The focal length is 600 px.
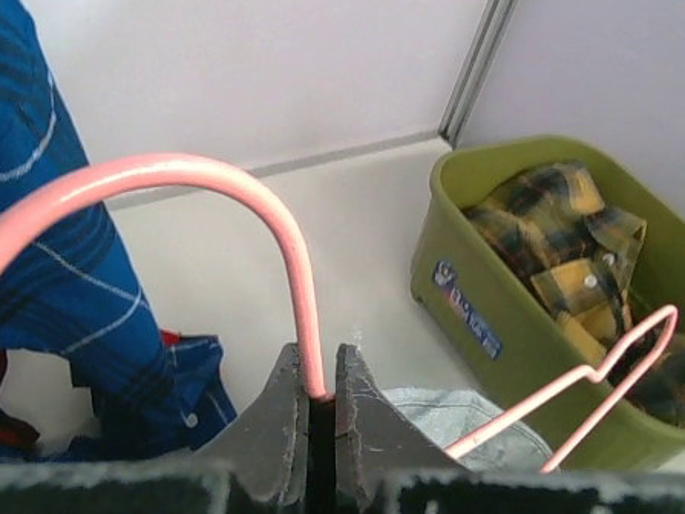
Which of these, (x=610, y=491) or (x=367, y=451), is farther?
(x=367, y=451)

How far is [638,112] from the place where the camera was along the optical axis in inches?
31.00

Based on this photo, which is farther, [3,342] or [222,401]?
[222,401]

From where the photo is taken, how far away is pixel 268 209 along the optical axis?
8.7 centimetres

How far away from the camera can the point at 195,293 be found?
67.6cm

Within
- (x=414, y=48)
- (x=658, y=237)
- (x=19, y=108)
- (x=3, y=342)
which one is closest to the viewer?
(x=19, y=108)

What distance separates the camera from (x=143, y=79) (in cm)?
67.7

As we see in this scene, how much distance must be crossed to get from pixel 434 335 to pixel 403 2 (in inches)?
17.59

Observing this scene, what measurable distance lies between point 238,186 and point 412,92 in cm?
91.9

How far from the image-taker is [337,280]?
74.1 centimetres

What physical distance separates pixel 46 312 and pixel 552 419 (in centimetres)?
44.0

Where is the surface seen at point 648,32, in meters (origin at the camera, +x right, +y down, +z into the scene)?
(0.378, -0.275, 0.749)

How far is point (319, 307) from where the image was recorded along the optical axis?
70.3 cm

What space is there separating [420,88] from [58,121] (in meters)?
0.737

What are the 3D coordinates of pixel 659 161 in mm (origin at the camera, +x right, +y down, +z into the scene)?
(411, -122, 780)

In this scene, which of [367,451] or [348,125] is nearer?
[367,451]

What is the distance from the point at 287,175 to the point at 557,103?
16.08 inches

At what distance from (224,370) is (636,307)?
502 mm

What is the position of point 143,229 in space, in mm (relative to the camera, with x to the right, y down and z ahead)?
(-244, -33, 729)

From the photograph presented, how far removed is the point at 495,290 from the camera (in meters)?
0.582

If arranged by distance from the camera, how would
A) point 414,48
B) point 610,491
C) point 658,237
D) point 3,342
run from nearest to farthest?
point 610,491
point 3,342
point 658,237
point 414,48

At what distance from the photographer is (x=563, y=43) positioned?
852 mm

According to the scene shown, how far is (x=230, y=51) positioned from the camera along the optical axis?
2.349 ft
